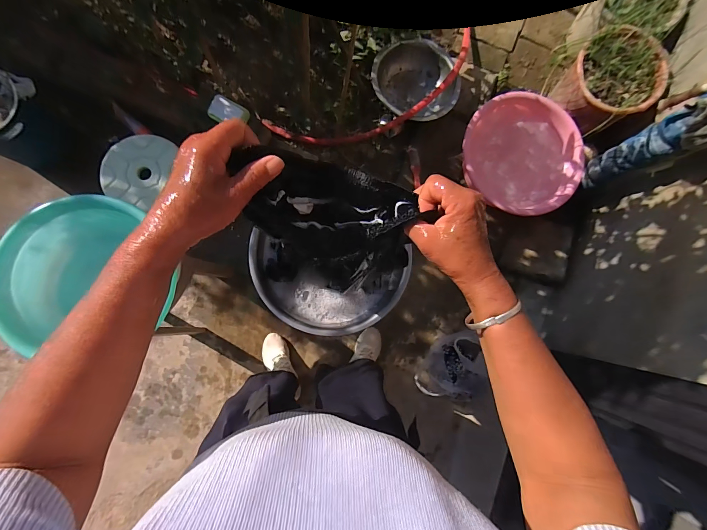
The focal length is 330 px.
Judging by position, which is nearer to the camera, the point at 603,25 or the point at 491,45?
the point at 603,25

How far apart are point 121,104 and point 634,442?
2317 millimetres

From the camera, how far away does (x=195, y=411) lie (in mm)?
1159

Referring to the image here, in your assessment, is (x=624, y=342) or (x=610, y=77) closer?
(x=624, y=342)

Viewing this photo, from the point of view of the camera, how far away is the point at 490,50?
4.595ft

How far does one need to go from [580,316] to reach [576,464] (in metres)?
1.040

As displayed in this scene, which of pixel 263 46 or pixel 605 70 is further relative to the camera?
pixel 263 46

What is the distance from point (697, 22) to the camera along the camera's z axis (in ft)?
3.734

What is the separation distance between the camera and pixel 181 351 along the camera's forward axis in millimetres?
1186

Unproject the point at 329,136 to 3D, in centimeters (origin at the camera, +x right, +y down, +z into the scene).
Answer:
(-9.1, -48.0, 124.7)

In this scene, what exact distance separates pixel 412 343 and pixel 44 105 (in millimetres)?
1599

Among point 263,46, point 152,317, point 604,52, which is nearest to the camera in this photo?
point 152,317

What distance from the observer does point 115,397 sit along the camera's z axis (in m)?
0.285

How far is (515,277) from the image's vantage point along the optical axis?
1372 mm

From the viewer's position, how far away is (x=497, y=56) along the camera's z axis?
139.8 centimetres

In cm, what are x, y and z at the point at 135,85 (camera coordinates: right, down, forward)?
(-74.4, -61.3, 114.2)

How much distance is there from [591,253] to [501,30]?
3.263 feet

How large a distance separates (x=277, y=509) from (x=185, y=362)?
3.747 ft

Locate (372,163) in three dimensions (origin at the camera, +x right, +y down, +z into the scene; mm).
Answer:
(75, -414, 1357)

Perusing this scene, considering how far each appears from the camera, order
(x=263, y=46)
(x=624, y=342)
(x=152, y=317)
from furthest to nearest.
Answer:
(x=263, y=46), (x=624, y=342), (x=152, y=317)

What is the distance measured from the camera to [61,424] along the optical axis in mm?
245

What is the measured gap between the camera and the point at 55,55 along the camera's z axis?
117.5 cm

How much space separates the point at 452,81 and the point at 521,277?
814mm
